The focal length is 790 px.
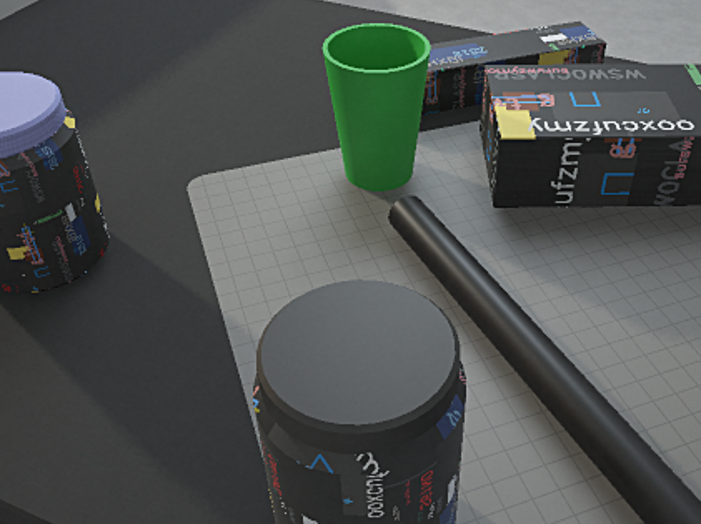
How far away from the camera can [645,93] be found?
524 millimetres

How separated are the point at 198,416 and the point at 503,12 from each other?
2564 millimetres

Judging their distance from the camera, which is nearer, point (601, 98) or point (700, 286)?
point (700, 286)

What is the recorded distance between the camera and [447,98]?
24.21 inches

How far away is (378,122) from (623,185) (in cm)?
16.7

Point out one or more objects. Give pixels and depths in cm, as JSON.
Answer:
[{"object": "box", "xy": [611, 137], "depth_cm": 48.6}, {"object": "jar", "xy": [362, 438], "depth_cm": 25.5}, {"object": "cup", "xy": [377, 100], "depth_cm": 48.9}]

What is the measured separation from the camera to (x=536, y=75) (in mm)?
547

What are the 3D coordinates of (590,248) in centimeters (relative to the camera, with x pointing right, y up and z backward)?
(15.2, 0.8, -49.1)

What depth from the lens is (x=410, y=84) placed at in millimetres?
487

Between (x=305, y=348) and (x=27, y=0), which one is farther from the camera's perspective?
(x=27, y=0)

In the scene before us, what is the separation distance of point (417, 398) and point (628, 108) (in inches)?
13.07

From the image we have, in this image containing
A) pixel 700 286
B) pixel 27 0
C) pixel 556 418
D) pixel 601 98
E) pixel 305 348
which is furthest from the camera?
pixel 27 0

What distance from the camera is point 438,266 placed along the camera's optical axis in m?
0.457

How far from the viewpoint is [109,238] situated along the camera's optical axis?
50.7 centimetres

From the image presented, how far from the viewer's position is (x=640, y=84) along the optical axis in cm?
53.4

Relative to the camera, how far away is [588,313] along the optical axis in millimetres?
449

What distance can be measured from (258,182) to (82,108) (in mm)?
180

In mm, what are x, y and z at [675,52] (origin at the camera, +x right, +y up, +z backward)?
(1045, 676, -2457)
